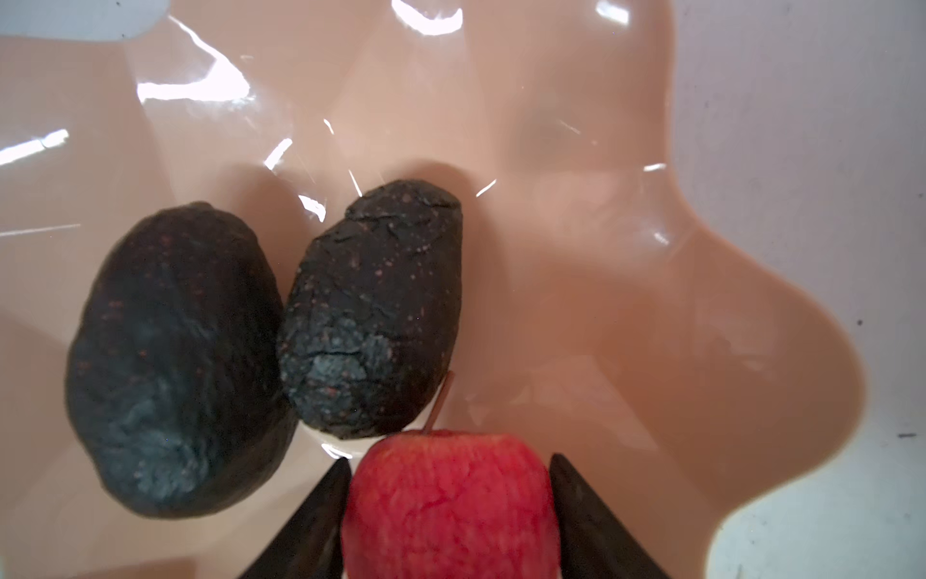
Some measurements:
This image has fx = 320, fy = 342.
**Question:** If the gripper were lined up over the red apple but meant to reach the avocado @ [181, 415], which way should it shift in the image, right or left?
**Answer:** left

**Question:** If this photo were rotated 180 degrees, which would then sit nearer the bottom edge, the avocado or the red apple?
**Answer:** the avocado

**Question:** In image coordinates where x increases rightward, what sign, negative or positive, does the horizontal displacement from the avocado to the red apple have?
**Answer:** positive

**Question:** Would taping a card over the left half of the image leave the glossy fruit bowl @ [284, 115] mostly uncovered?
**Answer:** no

